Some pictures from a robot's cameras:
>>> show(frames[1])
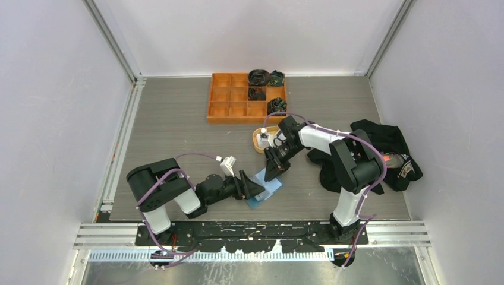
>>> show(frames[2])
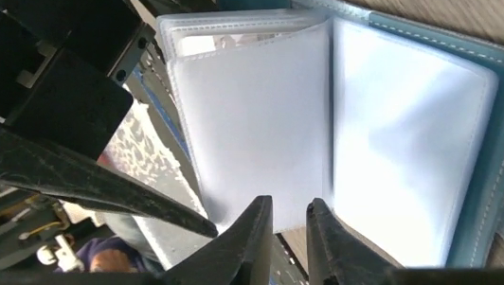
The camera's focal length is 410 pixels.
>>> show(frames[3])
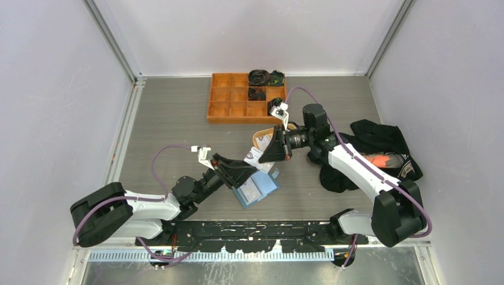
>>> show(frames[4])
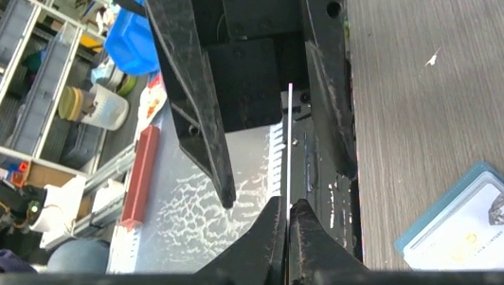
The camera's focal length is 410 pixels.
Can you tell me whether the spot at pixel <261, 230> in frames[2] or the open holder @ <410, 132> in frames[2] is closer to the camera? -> The spot at pixel <261, 230> in frames[2].
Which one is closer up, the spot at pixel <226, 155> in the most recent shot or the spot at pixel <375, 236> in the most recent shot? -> The spot at pixel <226, 155> in the most recent shot.
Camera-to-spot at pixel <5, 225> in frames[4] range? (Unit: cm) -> About 100 cm.
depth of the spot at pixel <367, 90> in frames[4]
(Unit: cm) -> About 45 cm.
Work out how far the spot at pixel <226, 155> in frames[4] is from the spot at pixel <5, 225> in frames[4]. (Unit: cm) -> About 102 cm.
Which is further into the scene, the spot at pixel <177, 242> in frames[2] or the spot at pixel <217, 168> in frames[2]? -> The spot at pixel <177, 242> in frames[2].
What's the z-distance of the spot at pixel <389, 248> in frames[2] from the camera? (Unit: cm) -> About 17 cm.
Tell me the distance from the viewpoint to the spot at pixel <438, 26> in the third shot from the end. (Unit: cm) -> About 12 cm.
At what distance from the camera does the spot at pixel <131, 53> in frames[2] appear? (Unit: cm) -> About 21 cm.
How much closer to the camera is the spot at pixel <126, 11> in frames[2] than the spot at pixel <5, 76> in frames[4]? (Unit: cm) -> 357 cm.
